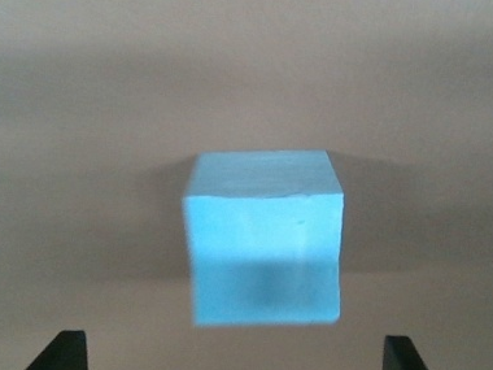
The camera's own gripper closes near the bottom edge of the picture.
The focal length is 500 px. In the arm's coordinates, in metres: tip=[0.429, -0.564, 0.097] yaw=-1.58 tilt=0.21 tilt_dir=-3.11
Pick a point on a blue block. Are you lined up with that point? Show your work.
Blue block: pixel (265, 210)
Going straight down, the gripper lands at: (239, 311)
Offset right in the picture ≈ 0.012 m
Offset up in the picture ≈ 0.042 m
Picture right, in the arm's axes = (cos(yaw), sin(yaw)) = (cos(-1.58), sin(-1.58)) = (-0.009, -1.000)
Picture up, in the arm's axes = (-sin(yaw), cos(yaw)) = (1.000, -0.009)
Move = offset right · picture right + offset up · picture up = 0.012 · (-0.009, -1.000) + 0.042 · (1.000, -0.009) = (0.042, -0.012) m
Target = tip + move = (0.429, -0.564) + (0.042, -0.012) = (0.471, -0.576) m
Distance to move = √(0.042² + (-0.012)²) = 0.044 m
Lined up (within 0.02 m)? 0.044 ≥ 0.02, so no
